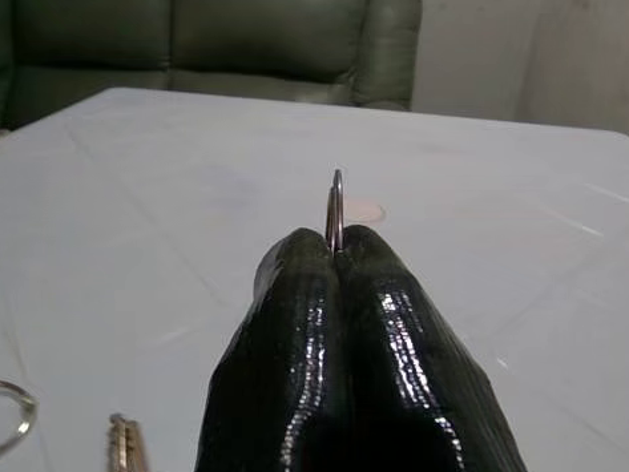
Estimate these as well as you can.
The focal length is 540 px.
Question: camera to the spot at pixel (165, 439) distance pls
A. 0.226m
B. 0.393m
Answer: A. 0.226m

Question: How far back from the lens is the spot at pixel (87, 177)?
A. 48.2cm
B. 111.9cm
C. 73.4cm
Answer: A. 48.2cm

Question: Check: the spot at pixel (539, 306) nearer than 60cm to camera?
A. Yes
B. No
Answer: A. Yes

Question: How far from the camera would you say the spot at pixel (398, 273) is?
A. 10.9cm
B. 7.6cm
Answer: B. 7.6cm

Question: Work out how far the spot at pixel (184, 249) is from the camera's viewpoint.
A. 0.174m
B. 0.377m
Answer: B. 0.377m

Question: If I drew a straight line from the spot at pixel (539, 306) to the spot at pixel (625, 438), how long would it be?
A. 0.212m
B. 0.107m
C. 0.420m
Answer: B. 0.107m

